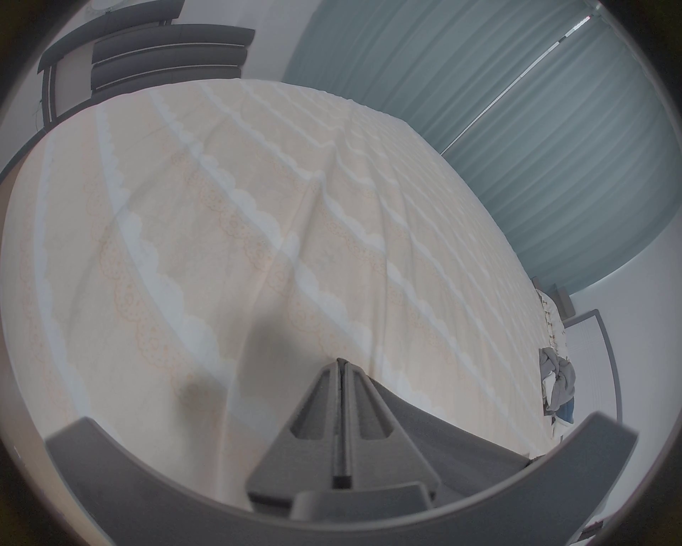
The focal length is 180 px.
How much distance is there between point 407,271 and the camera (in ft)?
0.588

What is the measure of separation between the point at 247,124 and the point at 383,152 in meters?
0.259

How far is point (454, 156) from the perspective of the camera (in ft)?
3.408

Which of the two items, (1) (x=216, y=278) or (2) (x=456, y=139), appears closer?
(1) (x=216, y=278)

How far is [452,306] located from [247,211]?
9.04 inches

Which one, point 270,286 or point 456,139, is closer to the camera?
point 270,286

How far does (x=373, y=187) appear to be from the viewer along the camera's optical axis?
0.722ft

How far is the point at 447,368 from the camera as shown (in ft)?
0.496

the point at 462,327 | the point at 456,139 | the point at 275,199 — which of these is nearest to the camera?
the point at 275,199

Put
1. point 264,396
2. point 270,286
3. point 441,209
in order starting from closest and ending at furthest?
point 264,396 → point 270,286 → point 441,209

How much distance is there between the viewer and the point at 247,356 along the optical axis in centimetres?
8.3

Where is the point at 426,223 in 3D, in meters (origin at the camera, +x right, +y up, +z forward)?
(0.132, 0.074, 0.258)

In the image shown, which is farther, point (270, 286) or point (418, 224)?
point (418, 224)

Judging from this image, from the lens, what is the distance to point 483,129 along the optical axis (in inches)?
32.19

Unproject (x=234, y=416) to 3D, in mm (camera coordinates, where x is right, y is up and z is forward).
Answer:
(-49, -68, 67)

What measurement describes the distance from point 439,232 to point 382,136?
0.305 metres

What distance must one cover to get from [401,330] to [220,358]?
127 mm

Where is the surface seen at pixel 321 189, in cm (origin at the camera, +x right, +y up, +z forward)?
(-1.6, 7.9, 16.5)

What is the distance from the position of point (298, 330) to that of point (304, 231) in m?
0.071

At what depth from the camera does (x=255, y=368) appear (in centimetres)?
8.2

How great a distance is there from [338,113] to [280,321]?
1.455 feet

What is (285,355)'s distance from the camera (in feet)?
0.305

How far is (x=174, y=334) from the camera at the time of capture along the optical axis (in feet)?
0.226
